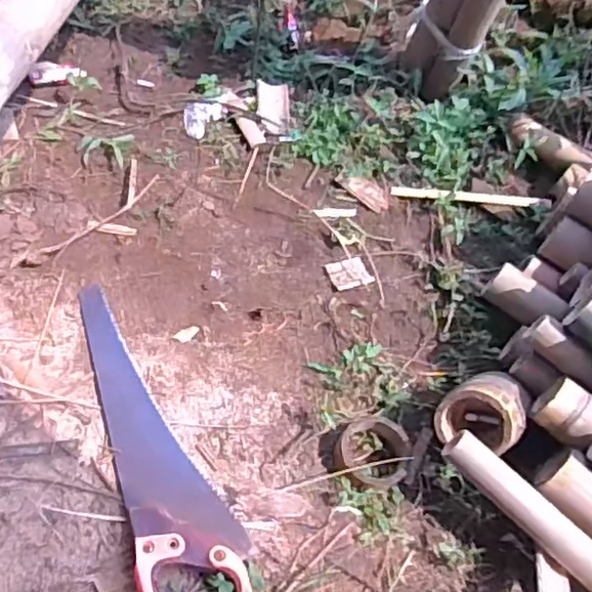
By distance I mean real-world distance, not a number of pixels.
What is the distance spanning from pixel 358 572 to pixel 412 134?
2.240 feet

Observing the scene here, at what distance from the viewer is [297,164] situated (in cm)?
102.1

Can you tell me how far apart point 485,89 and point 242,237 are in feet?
1.56

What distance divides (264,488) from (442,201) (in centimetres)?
53.6

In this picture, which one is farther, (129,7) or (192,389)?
(129,7)

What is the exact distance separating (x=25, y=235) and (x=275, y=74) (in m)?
0.51

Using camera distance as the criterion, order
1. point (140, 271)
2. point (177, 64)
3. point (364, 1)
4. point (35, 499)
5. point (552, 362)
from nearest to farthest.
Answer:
point (35, 499) → point (552, 362) → point (140, 271) → point (177, 64) → point (364, 1)

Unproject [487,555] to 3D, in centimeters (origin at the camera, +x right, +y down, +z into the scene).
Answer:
(21.3, 29.3, 73.7)

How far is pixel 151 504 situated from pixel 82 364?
203 mm

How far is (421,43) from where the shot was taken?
110.2 centimetres

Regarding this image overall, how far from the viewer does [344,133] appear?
105.3cm

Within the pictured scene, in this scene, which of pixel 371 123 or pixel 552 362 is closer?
pixel 552 362

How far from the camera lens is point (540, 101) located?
1121mm

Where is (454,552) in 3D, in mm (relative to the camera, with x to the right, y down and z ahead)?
(176, 290, 734)

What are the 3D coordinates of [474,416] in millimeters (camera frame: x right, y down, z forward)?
(204, 140, 762)

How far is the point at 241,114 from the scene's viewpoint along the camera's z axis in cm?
105.8

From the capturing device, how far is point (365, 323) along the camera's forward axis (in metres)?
0.88

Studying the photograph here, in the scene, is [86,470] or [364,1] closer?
[86,470]

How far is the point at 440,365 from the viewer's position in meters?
0.89

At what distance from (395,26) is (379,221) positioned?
419 millimetres

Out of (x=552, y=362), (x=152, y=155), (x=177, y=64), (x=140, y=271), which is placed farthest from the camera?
(x=177, y=64)

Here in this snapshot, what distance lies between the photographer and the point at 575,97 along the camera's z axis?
101.9 cm

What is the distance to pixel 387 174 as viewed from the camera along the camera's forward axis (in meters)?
1.05
